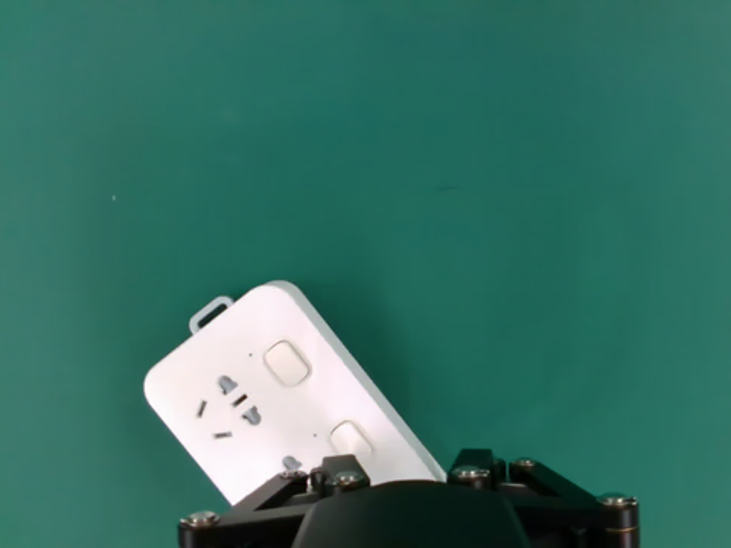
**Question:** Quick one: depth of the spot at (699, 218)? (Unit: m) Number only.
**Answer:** 0.295

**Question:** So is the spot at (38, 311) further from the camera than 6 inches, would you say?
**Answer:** yes

